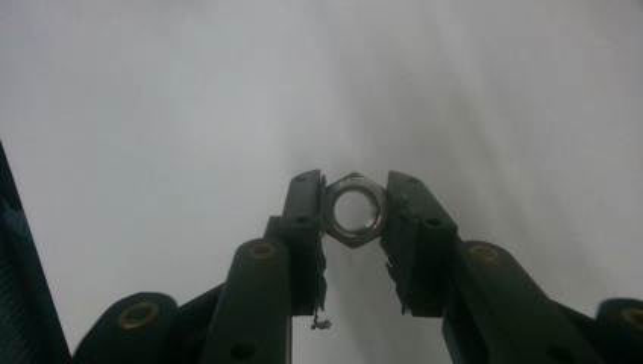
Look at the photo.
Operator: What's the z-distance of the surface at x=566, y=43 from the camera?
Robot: 0.157 m
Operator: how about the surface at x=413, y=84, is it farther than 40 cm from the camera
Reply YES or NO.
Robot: NO
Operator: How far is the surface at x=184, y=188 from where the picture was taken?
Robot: 0.150 m
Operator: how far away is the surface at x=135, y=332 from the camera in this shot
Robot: 0.054 m
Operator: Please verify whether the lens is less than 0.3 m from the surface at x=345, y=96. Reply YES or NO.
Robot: YES
